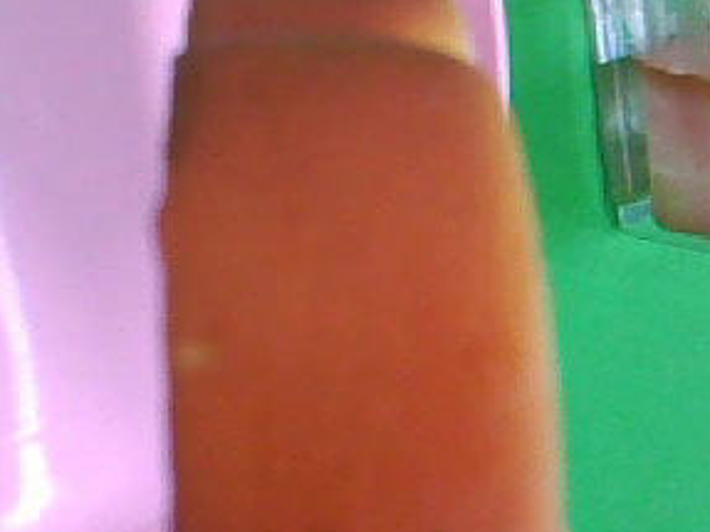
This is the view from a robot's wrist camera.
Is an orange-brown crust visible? yes
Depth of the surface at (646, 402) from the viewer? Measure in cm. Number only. 37.1
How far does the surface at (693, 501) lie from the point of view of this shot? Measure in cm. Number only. 39.3
